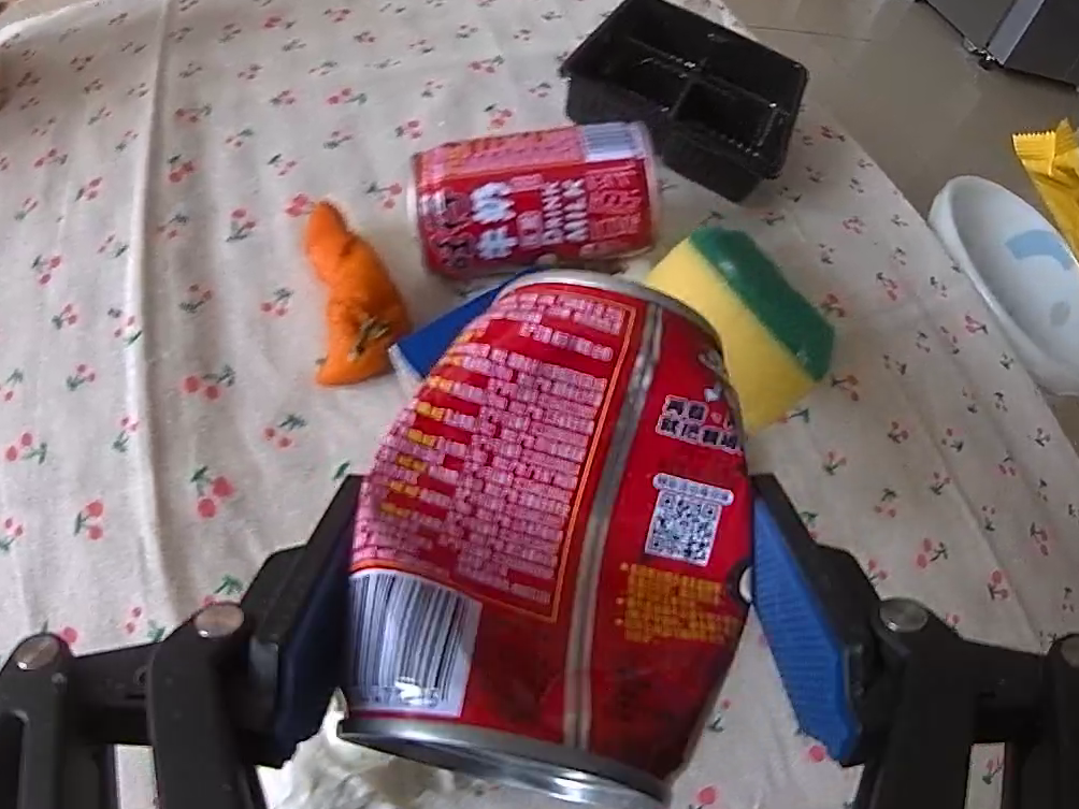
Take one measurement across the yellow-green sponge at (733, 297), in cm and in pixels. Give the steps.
True size: about 6.0 cm
Endpoints: (689, 234), (803, 399)
Size in the image = sqrt((803 - 689)^2 + (399 - 234)^2) = 201 px
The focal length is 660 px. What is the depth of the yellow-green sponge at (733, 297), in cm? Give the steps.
Depth = focal length * true size / size in the image = 660 * 6.0 / 201 = 19.7 cm
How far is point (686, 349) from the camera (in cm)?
11.0
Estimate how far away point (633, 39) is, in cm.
36.2
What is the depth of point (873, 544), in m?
0.225
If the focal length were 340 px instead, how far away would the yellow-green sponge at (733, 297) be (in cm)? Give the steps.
Depth = focal length * true size / size in the image = 340 * 6.0 / 201 = 10.1 cm
